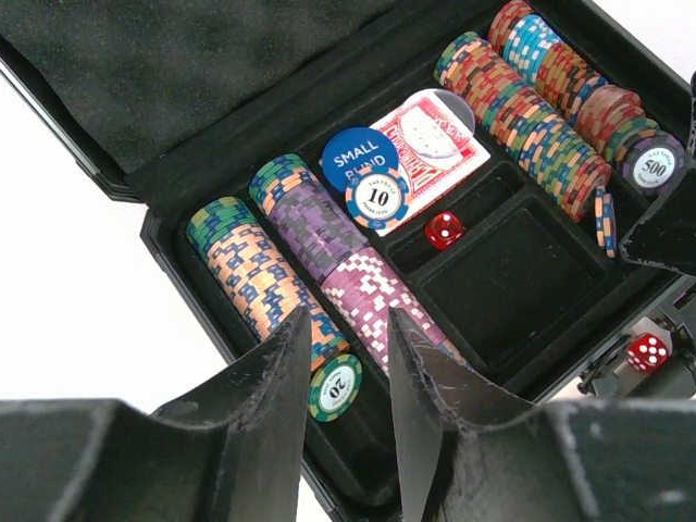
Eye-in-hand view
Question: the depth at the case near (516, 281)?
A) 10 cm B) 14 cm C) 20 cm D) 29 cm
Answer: D

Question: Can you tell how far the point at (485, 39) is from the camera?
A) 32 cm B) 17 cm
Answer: A

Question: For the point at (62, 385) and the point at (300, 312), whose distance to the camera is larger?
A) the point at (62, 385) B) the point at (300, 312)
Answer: A

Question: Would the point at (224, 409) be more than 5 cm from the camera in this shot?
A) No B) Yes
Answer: B

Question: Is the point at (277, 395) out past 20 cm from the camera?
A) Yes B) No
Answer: B

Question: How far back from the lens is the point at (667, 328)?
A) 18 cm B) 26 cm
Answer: B

